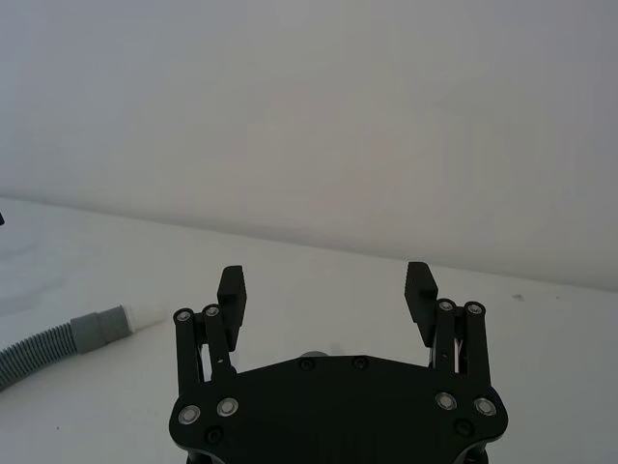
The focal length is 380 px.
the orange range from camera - Can't see any orange.
range to the point at (154, 97) - 43.8 cm.
shallower of the ribbed hose and the point at (190, 303) - The ribbed hose.
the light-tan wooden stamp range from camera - No light-tan wooden stamp visible.
